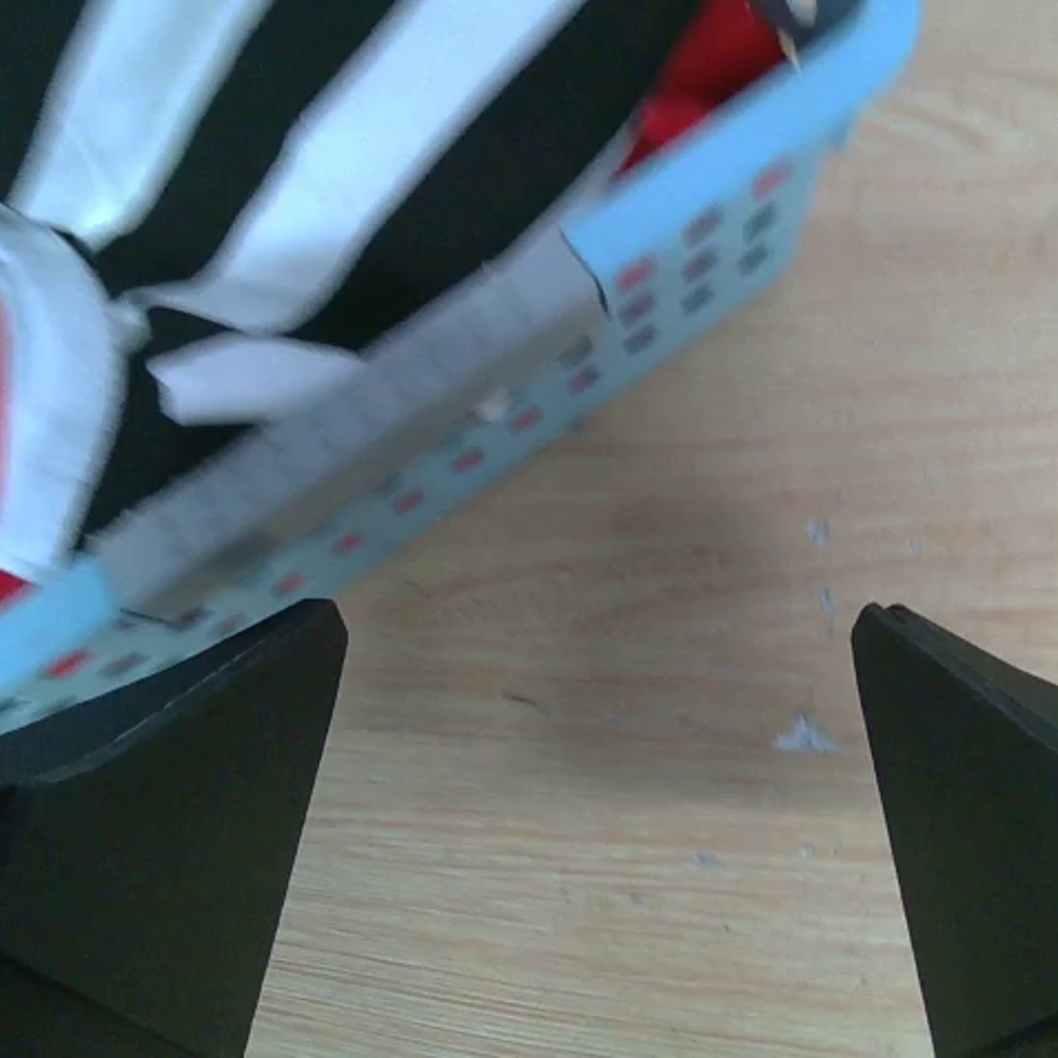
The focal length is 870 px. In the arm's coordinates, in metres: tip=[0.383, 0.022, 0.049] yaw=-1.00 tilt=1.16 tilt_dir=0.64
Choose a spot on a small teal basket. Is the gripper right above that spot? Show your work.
Small teal basket: at (54, 635)
Spot straight below the gripper: (590, 661)
Gap right in the picture: about -0.062 m
Gap up in the picture: about -0.006 m (measured in the arm's xy plane; from this camera angle, the point appears above the landing spot)
Picture right, in the arm's axes = (cos(yaw), sin(yaw)) = (cos(-1.00), sin(-1.00)) = (0.540, -0.841)
Picture up, in the arm's axes = (-sin(yaw), cos(yaw)) = (0.841, 0.540)
Move = gap right * picture right + gap up * picture up = -0.062 * (0.540, -0.841) + (-0.006) * (0.841, 0.540) = (-0.039, 0.049) m
Goal = tip + move = (0.383, 0.022) + (-0.039, 0.049) = (0.344, 0.071) m
Length of the move = sqrt((-0.039)^2 + 0.049^2) = 0.063 m
Lined up (within 0.02 m)? 0.063 >= 0.02, so no
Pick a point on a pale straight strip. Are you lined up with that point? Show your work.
Pale straight strip: at (440, 58)
Spot straight below the gripper: (590, 661)
Gap right in the picture: about -0.009 m
Gap up in the picture: about 0.080 m
Picture right, in the arm's axes = (cos(yaw), sin(yaw)) = (cos(-1.00), sin(-1.00)) = (0.540, -0.841)
Picture up, in the arm's axes = (-sin(yaw), cos(yaw)) = (0.841, 0.540)
Move = gap right * picture right + gap up * picture up = -0.009 * (0.540, -0.841) + 0.080 * (0.841, 0.540) = (0.062, 0.051) m
Goal = tip + move = (0.383, 0.022) + (0.062, 0.051) = (0.445, 0.073) m
Length of the move = sqrt(0.062^2 + 0.051^2) = 0.080 m
Lined up (within 0.02 m)? 0.080 >= 0.02, so no
